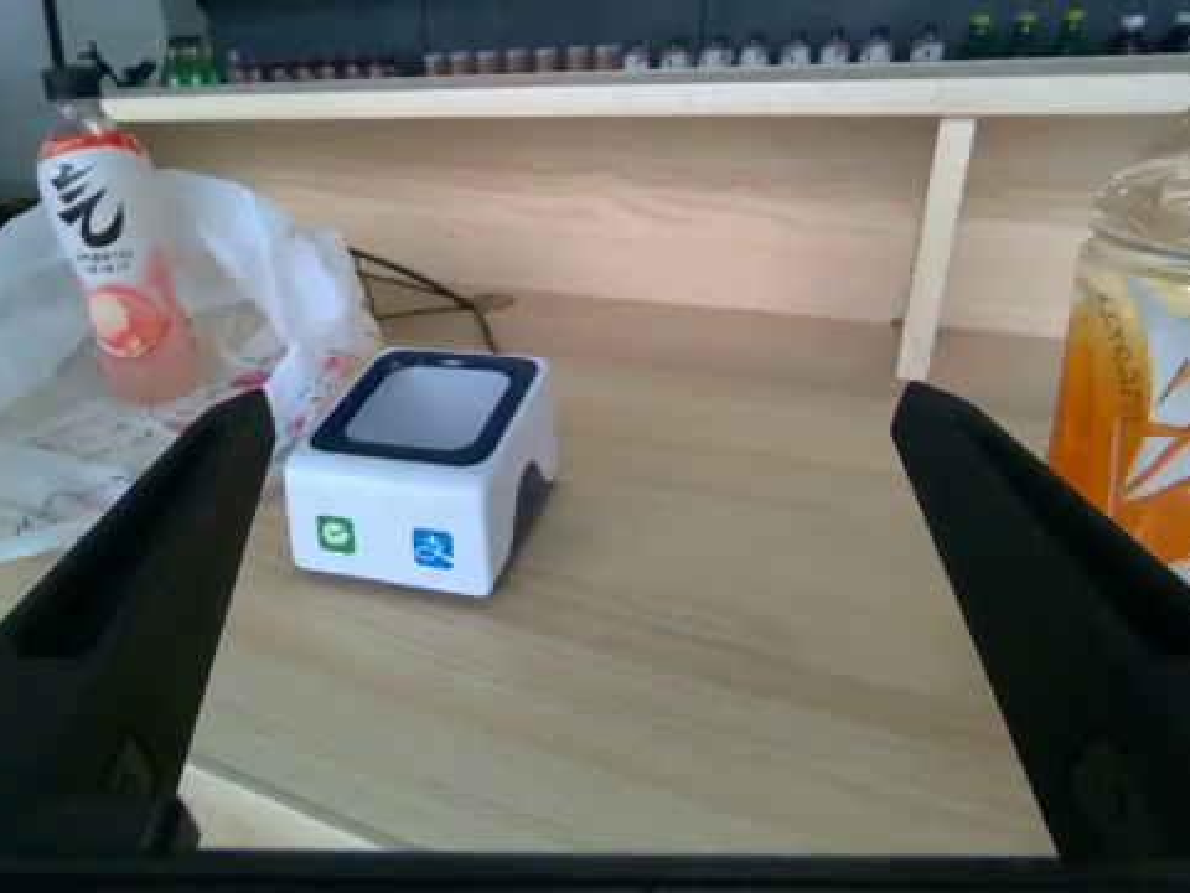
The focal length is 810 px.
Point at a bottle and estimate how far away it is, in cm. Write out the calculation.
Pixel: (95, 169)
Endpoints: (58, 67), (169, 401)
Apparent span = sqrt((169 - 58)^2 + (401 - 67)^2) = 352 px
Real span: about 22.0 cm
Depth = focal length * real span / apparent span = 810 * 22.0 / 352 = 50.6 cm
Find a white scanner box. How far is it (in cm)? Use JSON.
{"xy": [420, 475], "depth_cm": 33.9}
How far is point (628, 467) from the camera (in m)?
0.448
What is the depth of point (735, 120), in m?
0.591
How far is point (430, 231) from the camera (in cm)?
75.8
